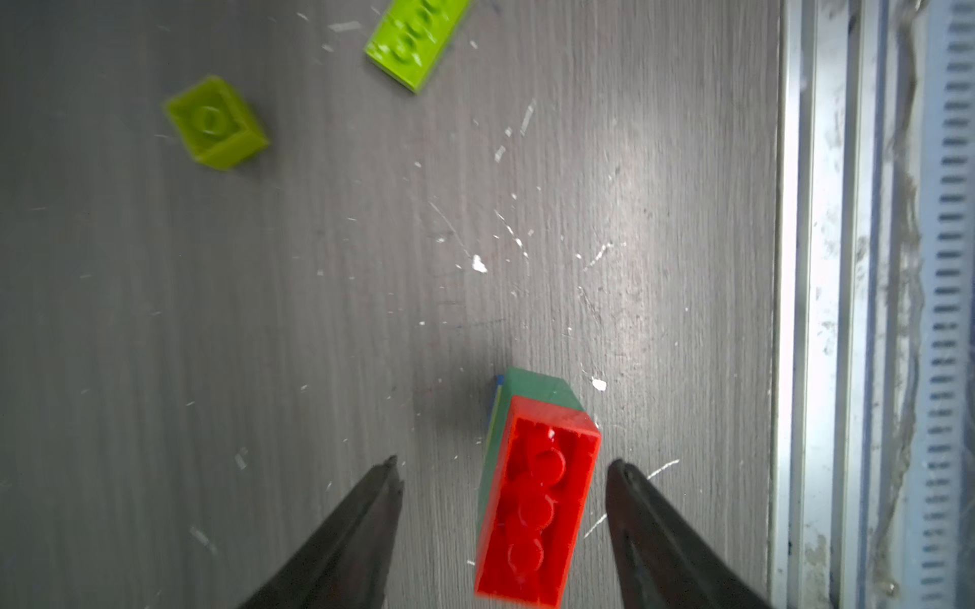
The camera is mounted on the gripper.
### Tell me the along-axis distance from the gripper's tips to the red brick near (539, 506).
11 mm

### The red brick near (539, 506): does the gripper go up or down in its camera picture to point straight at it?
down

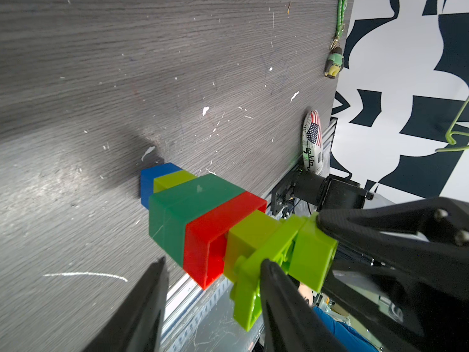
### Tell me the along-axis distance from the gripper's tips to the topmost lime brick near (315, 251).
22 mm

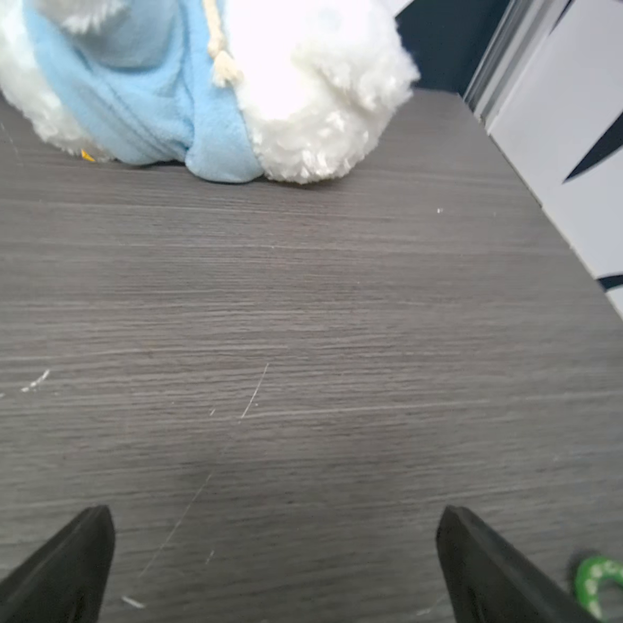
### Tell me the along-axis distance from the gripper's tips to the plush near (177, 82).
151 mm

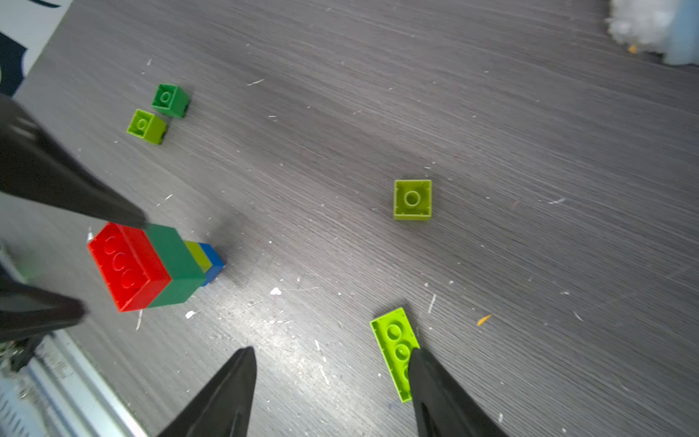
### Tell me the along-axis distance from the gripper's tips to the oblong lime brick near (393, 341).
84 mm

